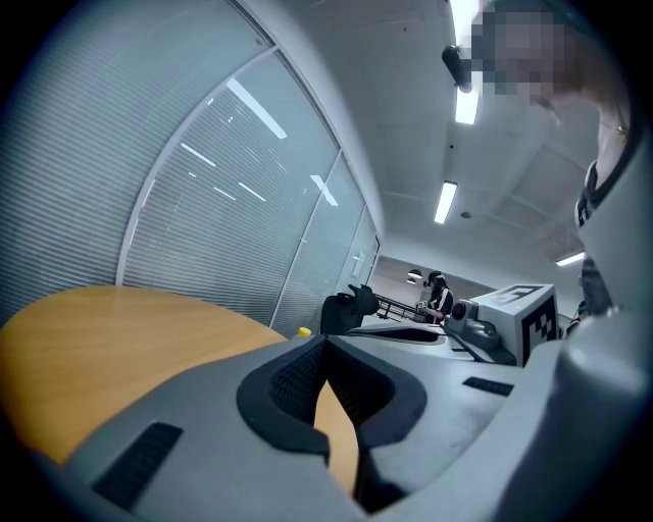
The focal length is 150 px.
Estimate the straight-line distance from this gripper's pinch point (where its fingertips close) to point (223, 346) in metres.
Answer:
0.546

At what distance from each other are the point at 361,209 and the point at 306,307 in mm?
1593

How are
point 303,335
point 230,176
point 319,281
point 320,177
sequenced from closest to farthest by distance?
point 303,335 < point 230,176 < point 320,177 < point 319,281

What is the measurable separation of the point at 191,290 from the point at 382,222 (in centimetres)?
340.4

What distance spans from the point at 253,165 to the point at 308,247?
822 millimetres

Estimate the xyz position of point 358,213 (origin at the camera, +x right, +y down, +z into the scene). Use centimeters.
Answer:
(48.3, -70.3, 214.4)

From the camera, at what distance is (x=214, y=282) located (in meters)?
0.789

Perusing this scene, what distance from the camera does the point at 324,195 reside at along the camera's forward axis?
1.404 meters

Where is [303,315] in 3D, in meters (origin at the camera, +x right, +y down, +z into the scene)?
(-0.241, 0.597, 1.662)

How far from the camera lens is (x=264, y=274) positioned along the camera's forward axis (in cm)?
109.5

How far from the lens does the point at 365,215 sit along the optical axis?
2404 millimetres

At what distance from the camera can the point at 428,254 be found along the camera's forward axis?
11.027 feet

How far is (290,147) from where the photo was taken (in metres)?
0.932

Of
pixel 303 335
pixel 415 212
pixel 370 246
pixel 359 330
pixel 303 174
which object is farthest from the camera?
pixel 415 212

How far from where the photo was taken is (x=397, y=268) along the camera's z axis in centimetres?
445.7

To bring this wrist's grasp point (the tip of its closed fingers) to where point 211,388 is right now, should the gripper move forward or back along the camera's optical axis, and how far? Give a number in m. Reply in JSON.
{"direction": "back", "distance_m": 0.066}

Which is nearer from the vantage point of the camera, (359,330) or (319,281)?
(359,330)

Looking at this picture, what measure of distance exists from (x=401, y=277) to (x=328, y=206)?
4.015m

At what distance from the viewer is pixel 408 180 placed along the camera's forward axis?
2.689m

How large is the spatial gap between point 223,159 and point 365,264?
9.504 ft

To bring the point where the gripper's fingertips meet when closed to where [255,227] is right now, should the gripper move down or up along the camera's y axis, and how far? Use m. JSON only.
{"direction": "up", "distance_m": 0.274}

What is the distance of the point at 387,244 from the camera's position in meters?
3.770

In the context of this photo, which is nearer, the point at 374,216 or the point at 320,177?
the point at 320,177

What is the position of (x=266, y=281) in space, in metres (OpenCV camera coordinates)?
(-0.442, 0.150, 1.126)

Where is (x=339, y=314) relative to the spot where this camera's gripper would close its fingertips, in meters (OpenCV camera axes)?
(0.068, 0.231, 0.700)

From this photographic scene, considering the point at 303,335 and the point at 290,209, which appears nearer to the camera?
the point at 303,335

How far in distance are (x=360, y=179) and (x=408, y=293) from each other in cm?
393.9
